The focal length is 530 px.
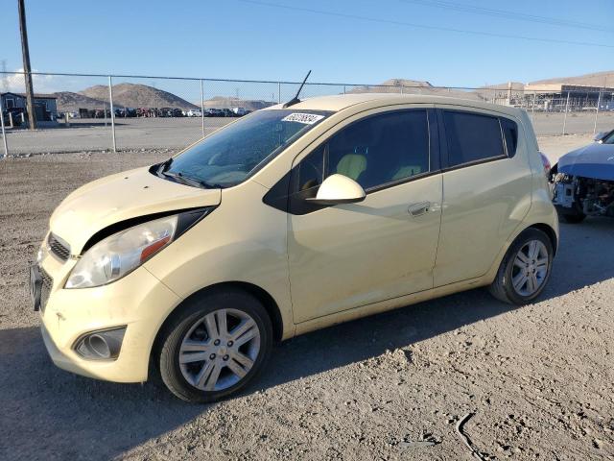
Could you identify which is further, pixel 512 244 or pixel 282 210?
pixel 512 244

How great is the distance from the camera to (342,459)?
8.63 feet

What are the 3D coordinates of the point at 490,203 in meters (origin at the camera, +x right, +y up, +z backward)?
(1.41, 0.21, -4.06)

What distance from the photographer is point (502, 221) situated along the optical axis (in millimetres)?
4160

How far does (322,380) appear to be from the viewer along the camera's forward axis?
3.36m

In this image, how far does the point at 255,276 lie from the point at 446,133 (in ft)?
6.20

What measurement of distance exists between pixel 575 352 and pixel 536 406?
0.88 m

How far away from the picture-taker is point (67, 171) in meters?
11.8

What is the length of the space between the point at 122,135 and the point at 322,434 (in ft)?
84.2

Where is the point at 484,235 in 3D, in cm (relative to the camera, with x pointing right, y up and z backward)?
(138, -4, -409)

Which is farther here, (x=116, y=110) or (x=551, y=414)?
(x=116, y=110)

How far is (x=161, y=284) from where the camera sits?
2775 millimetres

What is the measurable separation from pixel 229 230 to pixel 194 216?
212 millimetres

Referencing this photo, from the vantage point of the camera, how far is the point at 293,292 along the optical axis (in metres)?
3.21

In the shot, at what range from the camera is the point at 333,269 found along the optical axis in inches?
132

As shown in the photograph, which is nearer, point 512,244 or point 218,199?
point 218,199

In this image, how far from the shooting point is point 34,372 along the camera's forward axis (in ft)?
11.1

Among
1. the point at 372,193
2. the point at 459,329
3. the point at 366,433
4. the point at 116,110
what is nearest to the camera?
the point at 366,433

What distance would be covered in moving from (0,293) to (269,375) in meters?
2.70

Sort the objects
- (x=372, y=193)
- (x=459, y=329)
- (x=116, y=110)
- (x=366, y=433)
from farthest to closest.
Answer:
(x=116, y=110)
(x=459, y=329)
(x=372, y=193)
(x=366, y=433)

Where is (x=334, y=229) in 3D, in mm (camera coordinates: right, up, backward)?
(171, 9, -3291)

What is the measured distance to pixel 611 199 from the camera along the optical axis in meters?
6.88

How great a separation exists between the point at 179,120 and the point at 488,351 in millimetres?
48038
